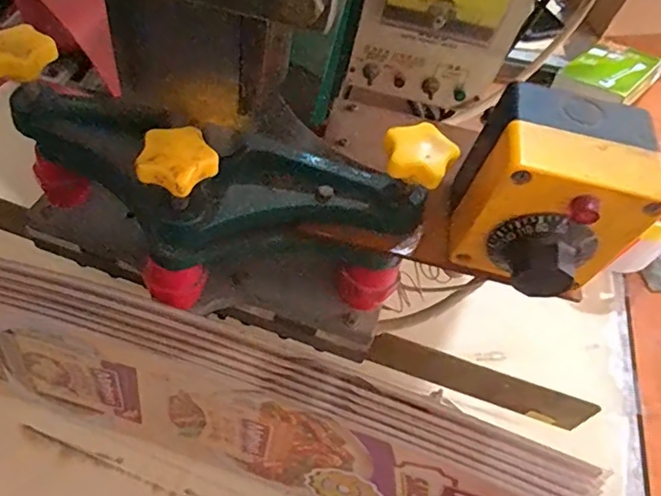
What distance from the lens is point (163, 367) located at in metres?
0.317

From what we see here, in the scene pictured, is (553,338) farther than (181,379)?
Yes

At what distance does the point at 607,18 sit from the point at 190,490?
2.760ft

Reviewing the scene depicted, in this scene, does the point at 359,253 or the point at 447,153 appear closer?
the point at 447,153

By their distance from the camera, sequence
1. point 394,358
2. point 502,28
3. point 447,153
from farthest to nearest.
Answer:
1. point 502,28
2. point 394,358
3. point 447,153

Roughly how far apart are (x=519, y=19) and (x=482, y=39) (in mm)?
30

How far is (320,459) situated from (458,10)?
0.375m

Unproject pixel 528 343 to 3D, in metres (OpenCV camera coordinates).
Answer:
(0.172, 0.087, 0.501)

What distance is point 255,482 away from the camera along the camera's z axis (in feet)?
1.273

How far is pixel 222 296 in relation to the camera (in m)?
0.341

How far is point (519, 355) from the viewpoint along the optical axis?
0.494 meters

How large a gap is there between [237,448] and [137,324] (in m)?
0.115

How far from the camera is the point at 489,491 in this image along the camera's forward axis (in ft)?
1.014

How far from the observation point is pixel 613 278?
0.568 metres

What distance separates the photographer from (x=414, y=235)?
31.0 centimetres

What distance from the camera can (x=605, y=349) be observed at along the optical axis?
1.682 feet

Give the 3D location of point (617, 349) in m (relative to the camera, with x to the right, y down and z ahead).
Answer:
(0.255, 0.094, 0.521)

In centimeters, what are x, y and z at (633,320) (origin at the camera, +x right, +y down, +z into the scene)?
(28.0, 7.0, 54.5)

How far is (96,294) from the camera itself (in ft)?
1.050

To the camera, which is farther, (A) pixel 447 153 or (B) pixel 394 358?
(B) pixel 394 358

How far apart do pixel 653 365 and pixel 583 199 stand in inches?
13.68

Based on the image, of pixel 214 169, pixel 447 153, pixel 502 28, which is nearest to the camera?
pixel 214 169

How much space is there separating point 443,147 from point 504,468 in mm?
178
